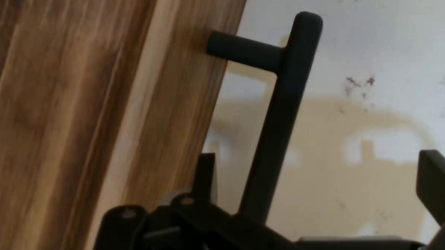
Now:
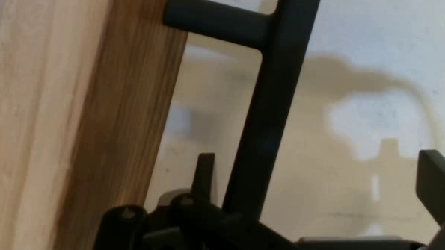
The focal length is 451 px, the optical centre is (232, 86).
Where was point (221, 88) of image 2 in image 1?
hidden
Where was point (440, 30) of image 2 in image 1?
out of view
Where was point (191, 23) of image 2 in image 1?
moved
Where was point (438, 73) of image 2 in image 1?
out of view
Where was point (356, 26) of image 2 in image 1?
out of view
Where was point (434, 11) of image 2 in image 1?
out of view
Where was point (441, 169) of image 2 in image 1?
on the gripper
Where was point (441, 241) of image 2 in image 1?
on the gripper
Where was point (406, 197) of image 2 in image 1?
out of view
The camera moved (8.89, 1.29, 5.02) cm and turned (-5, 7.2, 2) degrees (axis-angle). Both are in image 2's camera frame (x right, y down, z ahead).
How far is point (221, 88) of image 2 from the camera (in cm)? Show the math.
Same point in image 1: hidden, so can't triangulate
Estimated depth ≈ 24.5 cm
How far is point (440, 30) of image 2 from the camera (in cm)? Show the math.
Same point in image 1: out of view, so can't triangulate
Estimated depth ≈ 22.9 cm
